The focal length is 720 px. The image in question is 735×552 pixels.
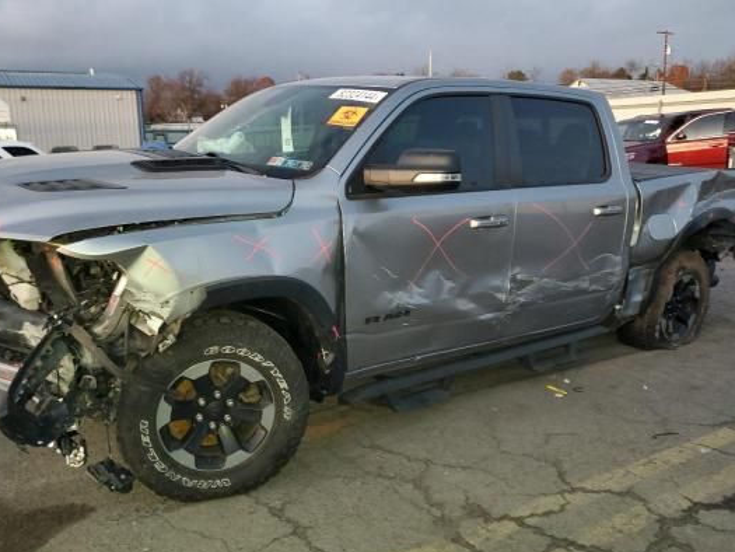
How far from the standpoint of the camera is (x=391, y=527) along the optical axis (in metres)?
3.07

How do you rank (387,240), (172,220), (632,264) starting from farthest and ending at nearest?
(632,264)
(387,240)
(172,220)

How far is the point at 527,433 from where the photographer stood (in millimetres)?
4097

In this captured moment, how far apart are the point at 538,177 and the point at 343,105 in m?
1.28

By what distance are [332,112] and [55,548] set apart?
240 cm

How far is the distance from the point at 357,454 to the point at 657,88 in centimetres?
4583

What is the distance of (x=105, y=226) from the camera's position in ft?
8.89

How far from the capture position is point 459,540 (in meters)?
3.00

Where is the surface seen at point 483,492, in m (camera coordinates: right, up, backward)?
(0.55, -1.02, -3.41)

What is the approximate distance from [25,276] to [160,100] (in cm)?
8201

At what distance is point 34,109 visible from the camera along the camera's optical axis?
3483cm

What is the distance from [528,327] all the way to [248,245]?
2.05m

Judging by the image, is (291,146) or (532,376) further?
(532,376)

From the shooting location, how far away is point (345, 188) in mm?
3393

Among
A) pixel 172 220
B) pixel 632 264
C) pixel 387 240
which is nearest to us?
pixel 172 220

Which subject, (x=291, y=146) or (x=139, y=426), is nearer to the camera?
(x=139, y=426)

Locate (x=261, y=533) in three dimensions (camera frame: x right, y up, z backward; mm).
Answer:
(-446, -1078, -2993)

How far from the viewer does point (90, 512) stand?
10.2 ft

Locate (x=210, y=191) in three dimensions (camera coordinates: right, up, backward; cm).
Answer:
(-67, 36, -305)

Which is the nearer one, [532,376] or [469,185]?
[469,185]

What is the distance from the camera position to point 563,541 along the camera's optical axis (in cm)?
301

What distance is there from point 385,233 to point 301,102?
1.03 meters

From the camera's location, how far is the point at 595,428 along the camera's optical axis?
13.8ft
